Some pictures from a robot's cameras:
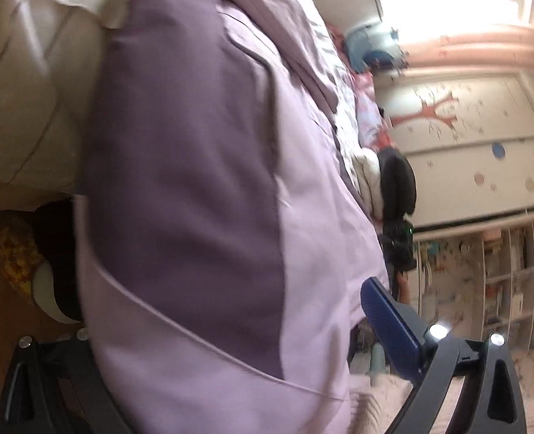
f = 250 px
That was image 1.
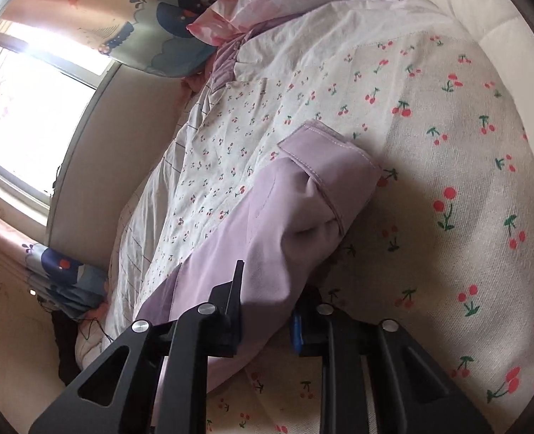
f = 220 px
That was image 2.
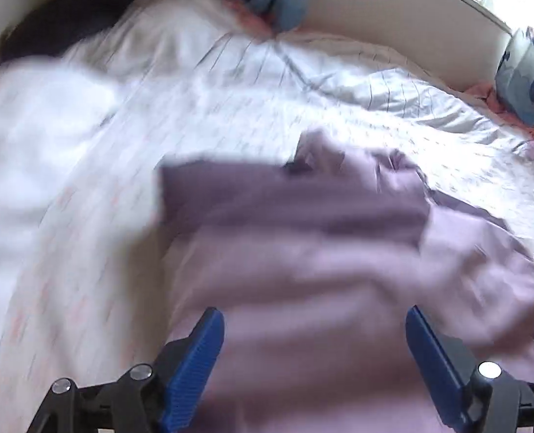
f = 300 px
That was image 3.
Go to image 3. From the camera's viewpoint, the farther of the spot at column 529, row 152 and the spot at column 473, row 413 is the spot at column 529, row 152.
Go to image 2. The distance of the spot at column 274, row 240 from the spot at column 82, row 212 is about ninety-nine centimetres.
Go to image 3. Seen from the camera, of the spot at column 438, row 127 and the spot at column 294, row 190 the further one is the spot at column 438, row 127.
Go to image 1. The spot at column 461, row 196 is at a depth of one hundred thirty-seven centimetres.
